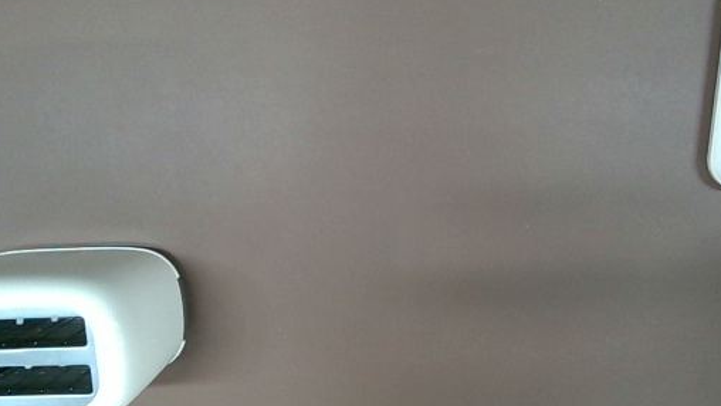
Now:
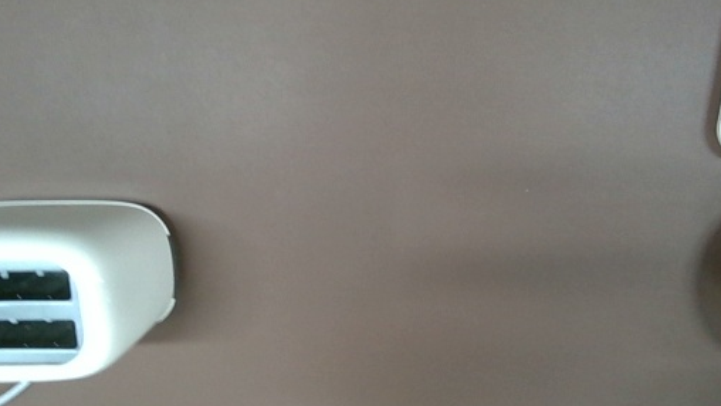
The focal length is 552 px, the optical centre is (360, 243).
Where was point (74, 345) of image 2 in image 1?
[90, 390]
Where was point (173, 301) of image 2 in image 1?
[184, 343]
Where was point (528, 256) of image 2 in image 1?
[530, 289]
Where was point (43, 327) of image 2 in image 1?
[57, 372]
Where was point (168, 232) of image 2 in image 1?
[178, 274]
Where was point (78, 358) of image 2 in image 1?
[93, 402]
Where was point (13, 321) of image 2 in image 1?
[28, 367]
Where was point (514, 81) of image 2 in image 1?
[509, 121]
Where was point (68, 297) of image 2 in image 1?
[84, 342]
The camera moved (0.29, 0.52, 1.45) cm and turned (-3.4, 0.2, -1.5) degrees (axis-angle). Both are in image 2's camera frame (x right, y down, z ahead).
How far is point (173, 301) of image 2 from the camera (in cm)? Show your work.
Match in image 1: (184, 343)
Lens distortion: small
Corrected for the turn = (184, 343) rotated by (3.4, -0.2, 1.5) degrees = (181, 305)
Shift in x = 181 - 173 = 8 px, too small to triangulate
Estimated depth ≈ 58.2 cm
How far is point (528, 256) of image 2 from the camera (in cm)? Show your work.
Match in image 1: (530, 289)
Lens distortion: small
Corrected for the turn = (530, 289) rotated by (3.4, -0.2, 1.5) degrees = (526, 260)
Shift in y = 260 - 256 = 4 px, too small to triangulate
Estimated depth ≈ 58.2 cm
